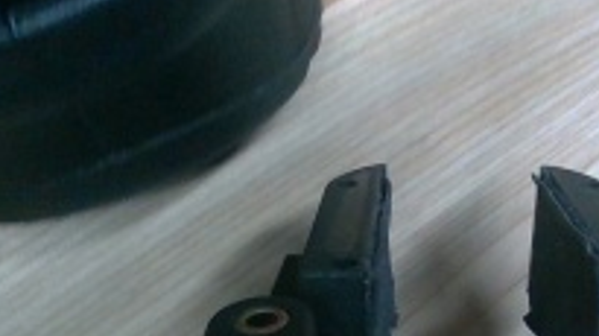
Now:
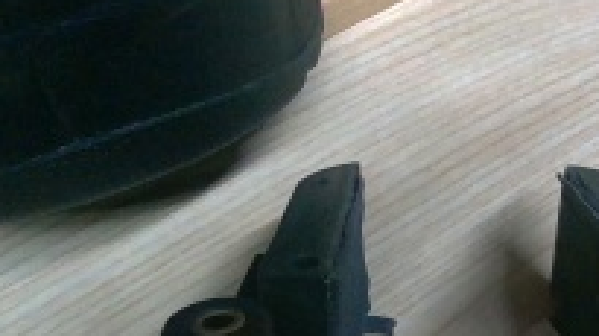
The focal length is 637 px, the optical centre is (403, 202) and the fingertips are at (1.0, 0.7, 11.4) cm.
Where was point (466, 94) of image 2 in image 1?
[458, 63]
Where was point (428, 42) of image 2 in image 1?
[422, 8]
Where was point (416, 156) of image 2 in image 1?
[412, 127]
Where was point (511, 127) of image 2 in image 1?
[501, 95]
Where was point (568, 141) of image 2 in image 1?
[553, 108]
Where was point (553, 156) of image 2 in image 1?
[539, 123]
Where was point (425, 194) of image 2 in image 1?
[422, 163]
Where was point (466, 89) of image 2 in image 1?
[458, 57]
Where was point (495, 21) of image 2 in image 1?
out of view
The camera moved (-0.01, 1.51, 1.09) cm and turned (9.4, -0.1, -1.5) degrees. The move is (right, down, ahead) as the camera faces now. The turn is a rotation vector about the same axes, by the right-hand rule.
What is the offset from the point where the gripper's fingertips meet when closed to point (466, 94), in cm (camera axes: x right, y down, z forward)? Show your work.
Same point in image 1: (458, 63)
Lens distortion: small
Without the rotation = (458, 63) rotated by (-9.4, 0.1, 1.5) degrees = (460, 171)
Parallax in y = 171 - 94 = 77 px
Pixels from centre = 171 - 202 = -31 px
Depth = (focal length * move down - pixels from centre * move ahead) / parallax = (637 * 1.51 - (-31) * 1.09) / 77 = (961.87 - (-33.79)) / 77 = 995.66 / 77 = 12.9 cm
Right of the camera = (x - centre x) * depth / focal length = (466 - 403) * 12.9 / 637 = 1.3 cm
Down from the camera = (y - centre y) * depth / focal length = (94 - 202) * 12.9 / 637 = -2.2 cm
From the fingertips = (right, down, depth) - fingertips = (1.3, -2.2, 12.9) - (1.0, 0.7, 11.4) = (0.3, -2.9, 1.5) cm
Between the fingers? no
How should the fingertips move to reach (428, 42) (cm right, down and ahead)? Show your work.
Same point in image 1: (422, 8)
Lens distortion: small
Without the rotation = (422, 8) rotated by (-9.4, 0.1, 1.5) degrees = (426, 118)
Parallax in y = 118 - 42 = 76 px
Pixels from centre = 118 - 202 = -84 px
Depth = (focal length * move down - pixels from centre * move ahead) / parallax = (637 * 1.51 - (-84) * 1.09) / 76 = (961.87 - (-91.56)) / 76 = 1053.43 / 76 = 13.9 cm
Right of the camera = (x - centre x) * depth / focal length = (428 - 403) * 13.9 / 637 = 0.5 cm
Down from the camera = (y - centre y) * depth / focal length = (42 - 202) * 13.9 / 637 = -3.5 cm
From the fingertips = (right, down, depth) - fingertips = (0.5, -3.5, 13.9) - (1.0, 0.7, 11.4) = (-0.5, -4.2, 2.5) cm
Between the fingers? no
